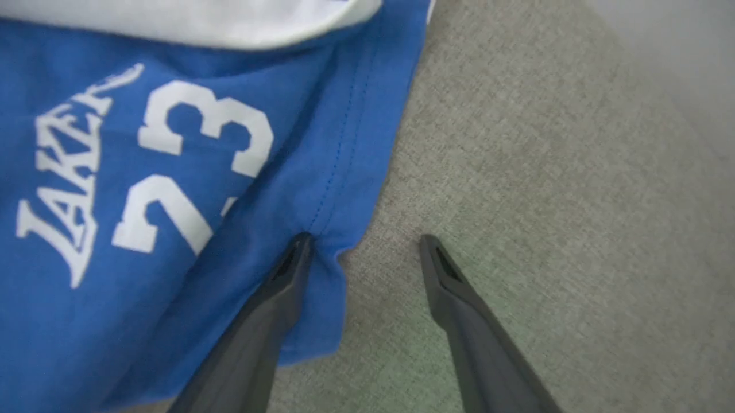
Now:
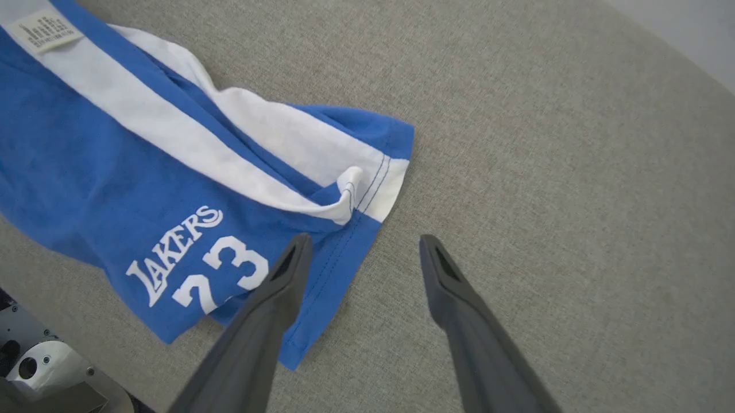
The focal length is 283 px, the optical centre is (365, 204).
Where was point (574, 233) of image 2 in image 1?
out of view
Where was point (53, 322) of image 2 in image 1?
out of view
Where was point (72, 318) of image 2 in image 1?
out of view
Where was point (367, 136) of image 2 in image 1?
out of view
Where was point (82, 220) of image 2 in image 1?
out of view
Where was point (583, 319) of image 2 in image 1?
out of view
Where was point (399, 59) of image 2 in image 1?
out of view
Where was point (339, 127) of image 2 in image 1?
out of view
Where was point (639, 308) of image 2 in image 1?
out of view
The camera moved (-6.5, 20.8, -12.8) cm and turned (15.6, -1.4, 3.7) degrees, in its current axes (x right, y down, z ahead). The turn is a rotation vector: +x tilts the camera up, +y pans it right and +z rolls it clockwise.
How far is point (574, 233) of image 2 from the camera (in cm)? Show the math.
Match in image 1: out of view, so can't triangulate
Depth ≈ 18.7 cm
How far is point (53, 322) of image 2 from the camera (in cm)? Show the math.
Match in image 1: out of view, so can't triangulate
Depth ≈ 16.5 cm
